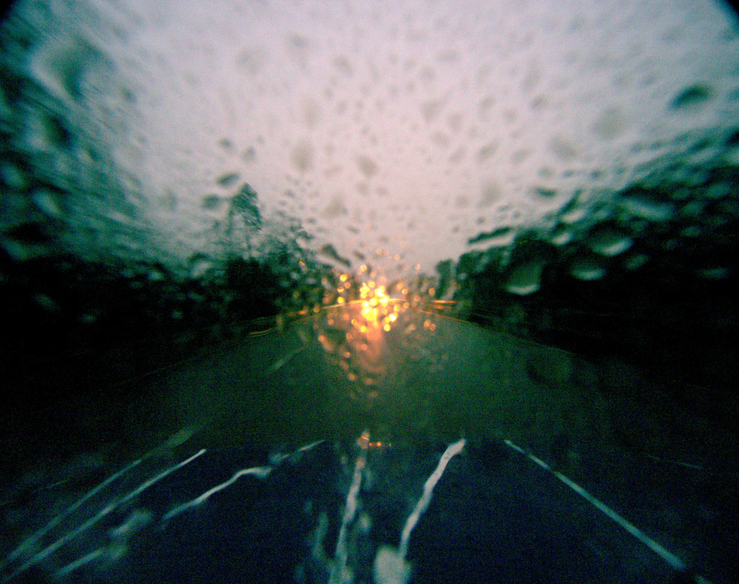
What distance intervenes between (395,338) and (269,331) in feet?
27.4

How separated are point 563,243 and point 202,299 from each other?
40.8 meters

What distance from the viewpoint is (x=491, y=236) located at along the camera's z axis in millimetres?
59656

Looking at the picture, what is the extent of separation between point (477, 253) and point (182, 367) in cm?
6500

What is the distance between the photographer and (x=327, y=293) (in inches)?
2387

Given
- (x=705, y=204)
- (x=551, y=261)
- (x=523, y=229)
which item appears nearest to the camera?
(x=705, y=204)

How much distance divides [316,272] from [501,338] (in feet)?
227

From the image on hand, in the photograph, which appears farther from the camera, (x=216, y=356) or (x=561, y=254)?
(x=561, y=254)

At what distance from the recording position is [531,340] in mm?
9803

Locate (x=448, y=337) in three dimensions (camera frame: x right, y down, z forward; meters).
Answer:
(3.18, 1.85, 11.07)

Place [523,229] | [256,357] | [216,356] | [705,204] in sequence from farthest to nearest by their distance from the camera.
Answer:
[523,229] → [705,204] → [216,356] → [256,357]

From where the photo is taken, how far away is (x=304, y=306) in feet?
165

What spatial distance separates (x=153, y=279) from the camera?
1674 centimetres

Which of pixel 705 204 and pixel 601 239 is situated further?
pixel 601 239

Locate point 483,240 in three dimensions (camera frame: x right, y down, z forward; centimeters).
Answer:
(2461, -1109, 6021)

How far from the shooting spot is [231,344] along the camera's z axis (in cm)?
1161

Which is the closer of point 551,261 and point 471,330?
point 471,330

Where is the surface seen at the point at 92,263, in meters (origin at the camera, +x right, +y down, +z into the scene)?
(-12.06, -1.20, 11.90)

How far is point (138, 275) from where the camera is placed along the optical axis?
14873mm

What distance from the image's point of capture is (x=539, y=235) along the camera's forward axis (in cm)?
4170

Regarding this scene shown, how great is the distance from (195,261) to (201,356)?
73.8ft

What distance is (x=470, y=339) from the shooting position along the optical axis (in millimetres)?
10382

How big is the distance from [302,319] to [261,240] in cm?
1868
